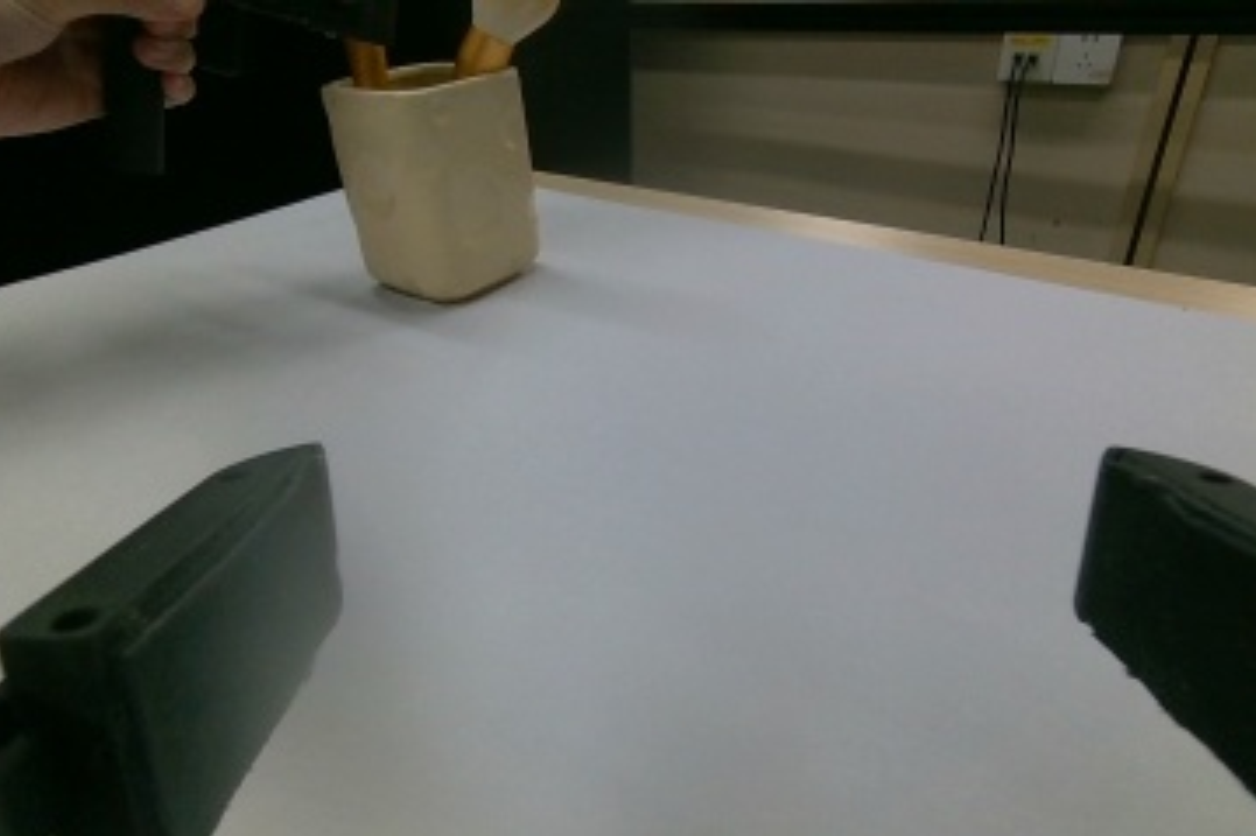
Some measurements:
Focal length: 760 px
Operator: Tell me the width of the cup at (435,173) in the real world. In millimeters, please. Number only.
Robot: 97
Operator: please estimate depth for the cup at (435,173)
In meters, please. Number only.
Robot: 0.368
